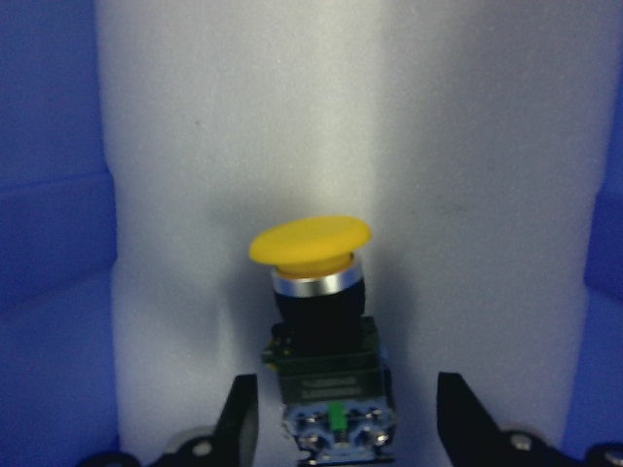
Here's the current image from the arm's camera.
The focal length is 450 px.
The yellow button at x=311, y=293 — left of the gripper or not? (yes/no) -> Yes.
